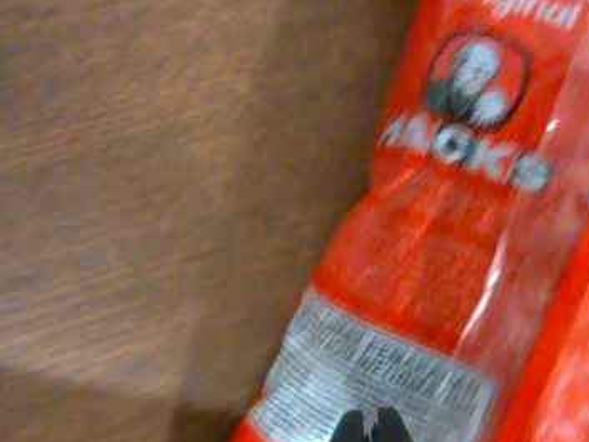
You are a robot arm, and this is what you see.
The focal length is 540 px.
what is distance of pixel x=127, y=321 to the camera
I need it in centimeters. Around 12.7 cm.
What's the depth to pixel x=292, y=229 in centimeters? Approximately 12.8 cm.
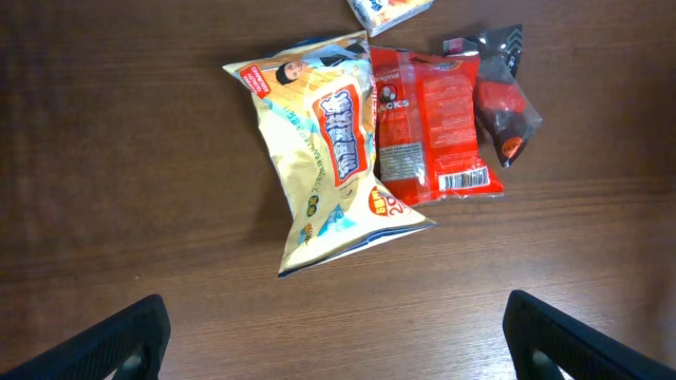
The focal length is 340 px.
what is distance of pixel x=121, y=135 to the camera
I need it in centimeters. Around 31.5 cm.
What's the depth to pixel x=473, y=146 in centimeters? Approximately 29.3 cm.
